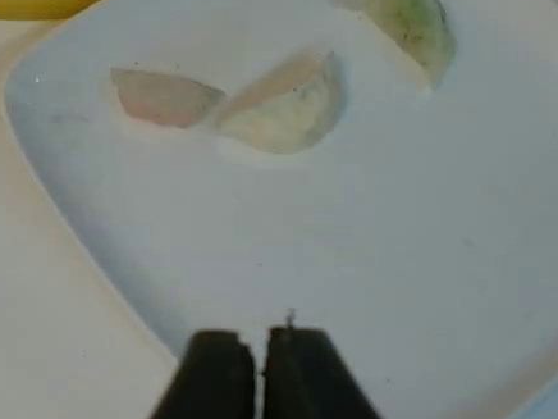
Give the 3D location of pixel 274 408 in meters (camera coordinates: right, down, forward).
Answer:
(0.000, 0.017, 0.102)

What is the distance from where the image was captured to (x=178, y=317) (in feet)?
1.467

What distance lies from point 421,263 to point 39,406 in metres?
0.160

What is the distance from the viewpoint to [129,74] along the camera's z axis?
0.495m

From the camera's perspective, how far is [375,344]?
45.2 centimetres

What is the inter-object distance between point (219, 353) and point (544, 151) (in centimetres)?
41.1

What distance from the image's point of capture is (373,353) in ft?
1.476

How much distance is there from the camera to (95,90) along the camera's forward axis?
1.607 ft

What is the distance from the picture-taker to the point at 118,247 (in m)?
0.458

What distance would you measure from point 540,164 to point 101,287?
0.194m

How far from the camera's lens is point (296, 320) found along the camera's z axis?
0.452 metres

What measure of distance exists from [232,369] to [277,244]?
0.363 meters

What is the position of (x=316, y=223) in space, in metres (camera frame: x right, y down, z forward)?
(0.015, 0.006, 0.474)

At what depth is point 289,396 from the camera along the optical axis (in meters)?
0.101

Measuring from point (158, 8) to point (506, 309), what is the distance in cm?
19.8

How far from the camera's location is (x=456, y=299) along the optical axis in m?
0.464

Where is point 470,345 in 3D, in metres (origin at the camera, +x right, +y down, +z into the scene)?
(0.074, 0.052, 0.455)
